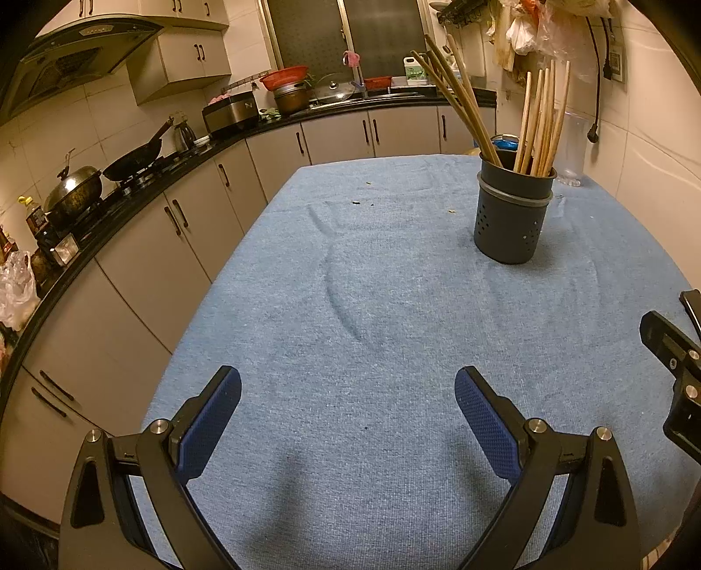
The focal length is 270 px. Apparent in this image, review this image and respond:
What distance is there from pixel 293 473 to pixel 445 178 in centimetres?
46.5

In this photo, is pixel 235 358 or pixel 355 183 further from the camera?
pixel 355 183

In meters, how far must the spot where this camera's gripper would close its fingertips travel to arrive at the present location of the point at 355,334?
0.086

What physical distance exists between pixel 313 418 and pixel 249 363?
0.248 feet

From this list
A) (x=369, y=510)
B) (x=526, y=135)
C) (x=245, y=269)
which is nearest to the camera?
(x=369, y=510)

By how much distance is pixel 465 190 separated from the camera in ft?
1.240

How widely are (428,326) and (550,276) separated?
151 millimetres

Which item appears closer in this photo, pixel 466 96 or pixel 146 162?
pixel 466 96

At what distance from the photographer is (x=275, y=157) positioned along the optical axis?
4.543ft

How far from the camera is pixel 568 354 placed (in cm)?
15.9

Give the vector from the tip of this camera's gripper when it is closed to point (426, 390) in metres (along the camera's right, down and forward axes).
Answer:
(0.054, 0.032, 0.040)

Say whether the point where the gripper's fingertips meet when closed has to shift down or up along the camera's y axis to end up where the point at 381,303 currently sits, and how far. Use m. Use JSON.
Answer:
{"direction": "up", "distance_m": 0.025}

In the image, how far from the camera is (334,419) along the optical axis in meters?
0.166

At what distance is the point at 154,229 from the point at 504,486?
1055 mm

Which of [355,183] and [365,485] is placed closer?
[365,485]

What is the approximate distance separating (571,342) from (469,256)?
0.138 meters

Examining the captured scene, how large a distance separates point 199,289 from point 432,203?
990 millimetres

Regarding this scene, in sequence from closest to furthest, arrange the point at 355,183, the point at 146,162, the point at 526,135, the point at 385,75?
the point at 526,135, the point at 355,183, the point at 146,162, the point at 385,75

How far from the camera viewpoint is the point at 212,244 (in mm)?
1092

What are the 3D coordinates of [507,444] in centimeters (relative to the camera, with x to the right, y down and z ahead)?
(4.8, 4.6, 6.2)

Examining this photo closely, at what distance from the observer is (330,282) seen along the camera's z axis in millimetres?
266

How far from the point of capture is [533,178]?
0.175 metres

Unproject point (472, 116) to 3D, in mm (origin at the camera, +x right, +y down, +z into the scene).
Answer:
(109, -155, 182)

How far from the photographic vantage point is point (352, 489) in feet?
0.423

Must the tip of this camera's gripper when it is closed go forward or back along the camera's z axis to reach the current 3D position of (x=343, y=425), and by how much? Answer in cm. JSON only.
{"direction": "forward", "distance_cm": 3.1}

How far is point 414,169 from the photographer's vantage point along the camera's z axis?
464 mm

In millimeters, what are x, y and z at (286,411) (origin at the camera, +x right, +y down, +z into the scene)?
(-44, 84, 174)
